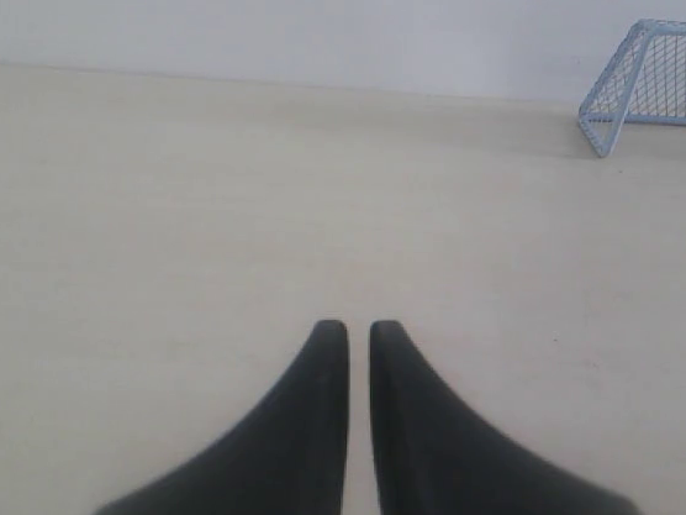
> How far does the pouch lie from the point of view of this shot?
pouch not found
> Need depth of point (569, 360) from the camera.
approx. 36.2 centimeters
